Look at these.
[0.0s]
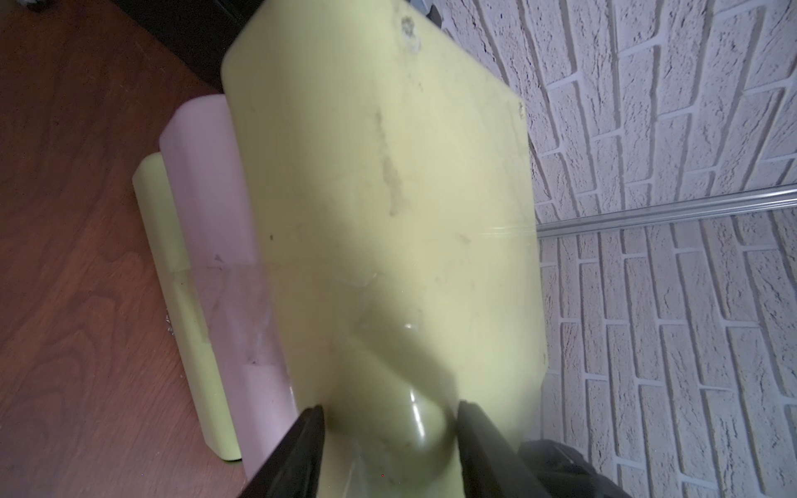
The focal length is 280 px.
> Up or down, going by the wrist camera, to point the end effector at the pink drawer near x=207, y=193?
Up, in the image.
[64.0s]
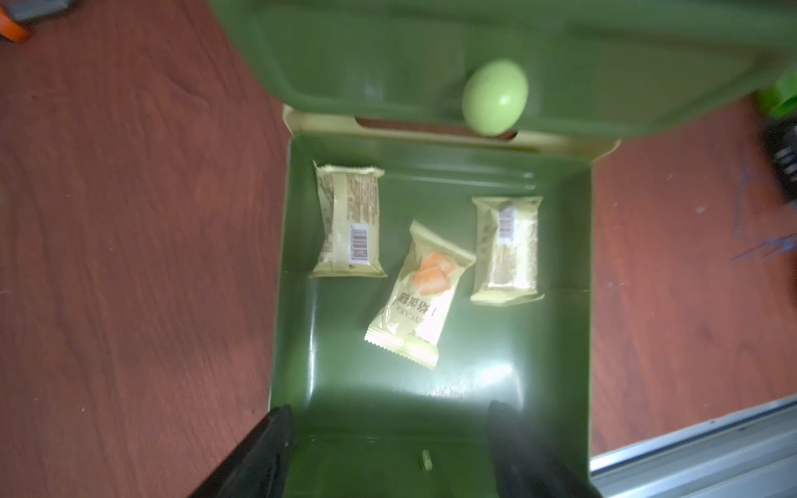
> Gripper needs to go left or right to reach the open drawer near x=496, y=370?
Right, as far as I can tell.
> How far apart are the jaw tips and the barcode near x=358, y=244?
Close to 12.2 cm.
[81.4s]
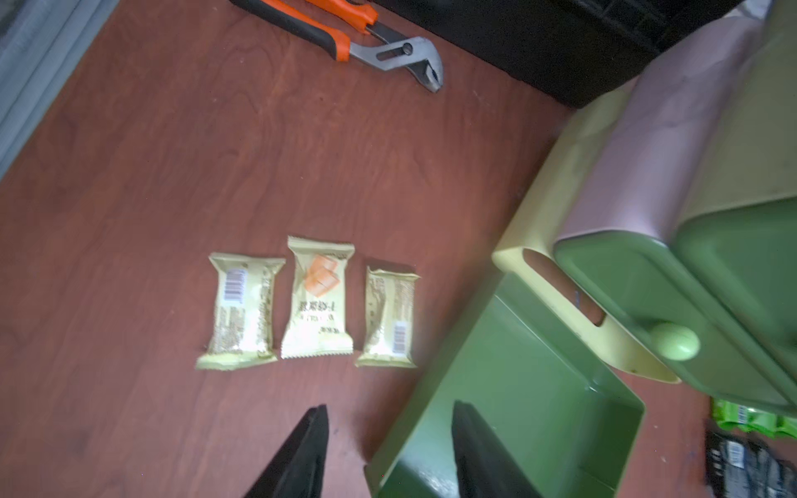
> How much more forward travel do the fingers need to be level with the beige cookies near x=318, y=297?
12.6 cm from the fingertips.
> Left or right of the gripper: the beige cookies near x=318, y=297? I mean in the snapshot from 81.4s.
Looks like left.
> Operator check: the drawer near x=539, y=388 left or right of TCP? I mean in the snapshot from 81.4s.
Easy: right.
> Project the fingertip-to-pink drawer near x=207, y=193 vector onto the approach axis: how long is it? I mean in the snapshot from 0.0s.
About 6.0 cm, forward only.
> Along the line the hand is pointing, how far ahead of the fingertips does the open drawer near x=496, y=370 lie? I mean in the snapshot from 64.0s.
Approx. 9.5 cm.
